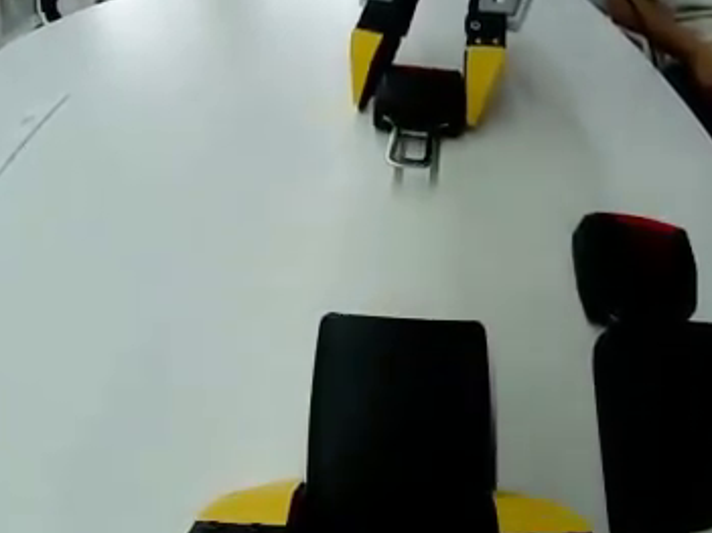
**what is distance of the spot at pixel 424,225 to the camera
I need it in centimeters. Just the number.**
19

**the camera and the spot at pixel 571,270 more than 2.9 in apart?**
Yes.

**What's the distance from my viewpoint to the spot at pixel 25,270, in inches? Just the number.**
7

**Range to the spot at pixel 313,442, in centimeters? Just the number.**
10

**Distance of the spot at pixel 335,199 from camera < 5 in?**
No.

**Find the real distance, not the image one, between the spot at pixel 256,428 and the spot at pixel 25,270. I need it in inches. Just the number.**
7

